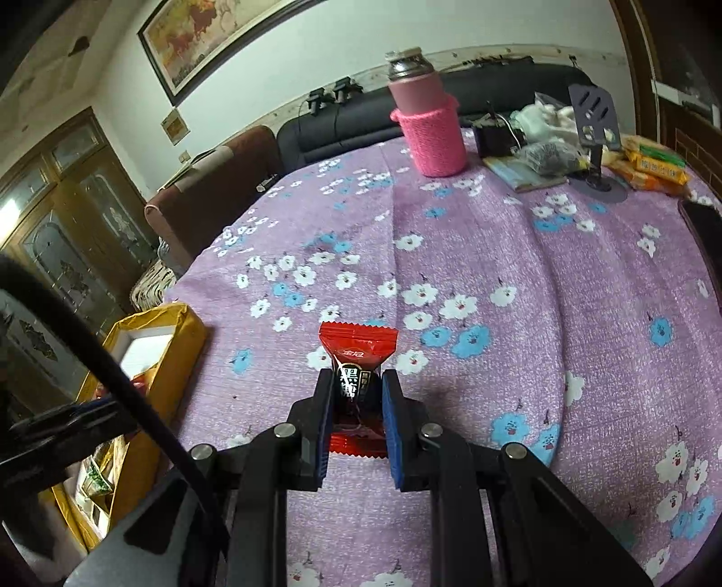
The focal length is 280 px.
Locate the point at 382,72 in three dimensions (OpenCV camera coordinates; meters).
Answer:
(0.131, -1.236, 1.091)

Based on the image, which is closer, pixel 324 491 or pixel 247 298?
pixel 324 491

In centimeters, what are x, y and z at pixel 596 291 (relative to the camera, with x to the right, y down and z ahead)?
(16.9, -1.0, 14.3)

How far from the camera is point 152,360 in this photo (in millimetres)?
289

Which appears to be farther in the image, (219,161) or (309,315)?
(219,161)

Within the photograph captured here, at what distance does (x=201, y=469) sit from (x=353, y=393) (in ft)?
0.221

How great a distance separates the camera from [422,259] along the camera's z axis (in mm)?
232

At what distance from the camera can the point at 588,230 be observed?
17.4 centimetres

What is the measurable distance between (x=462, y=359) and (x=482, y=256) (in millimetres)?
95

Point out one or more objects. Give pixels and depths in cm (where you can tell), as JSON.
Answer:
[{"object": "yellow box", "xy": [181, 334], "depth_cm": 24.4}, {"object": "dark phone stand", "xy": [596, 136]}, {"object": "knitted pink sleeve", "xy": [431, 122], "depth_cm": 27.4}]

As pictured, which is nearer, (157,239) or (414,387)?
(414,387)

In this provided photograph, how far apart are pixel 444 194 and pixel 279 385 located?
0.269m

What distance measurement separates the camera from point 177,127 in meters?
1.609

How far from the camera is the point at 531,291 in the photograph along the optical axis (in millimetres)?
163

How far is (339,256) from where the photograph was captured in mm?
275

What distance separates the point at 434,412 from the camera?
146 millimetres

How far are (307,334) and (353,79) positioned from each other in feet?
5.172

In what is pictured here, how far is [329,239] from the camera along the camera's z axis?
0.301 metres
